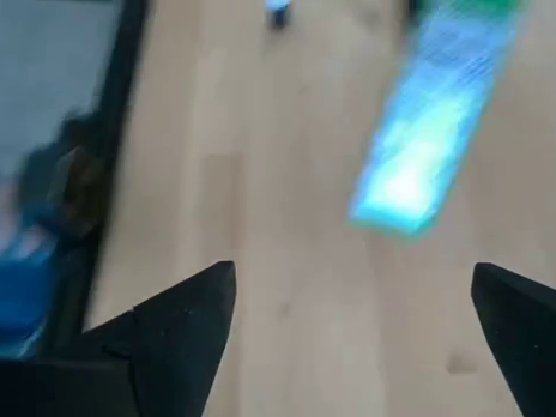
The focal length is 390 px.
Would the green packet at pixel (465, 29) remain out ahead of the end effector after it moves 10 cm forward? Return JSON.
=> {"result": false}
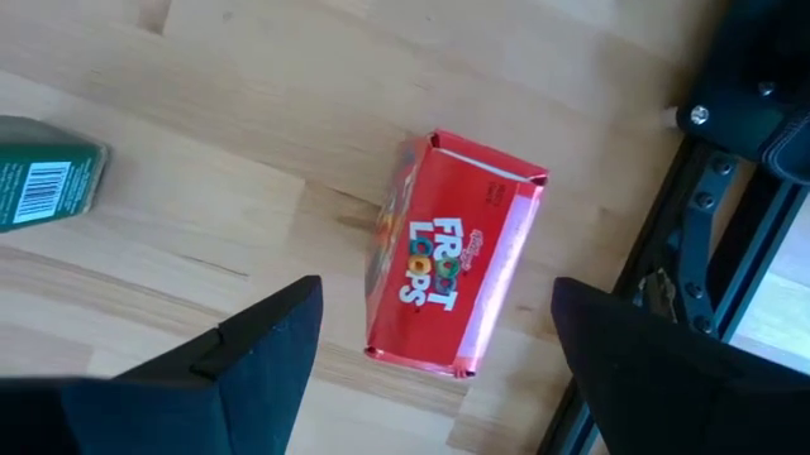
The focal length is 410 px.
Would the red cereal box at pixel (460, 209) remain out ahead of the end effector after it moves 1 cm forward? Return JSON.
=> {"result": true}
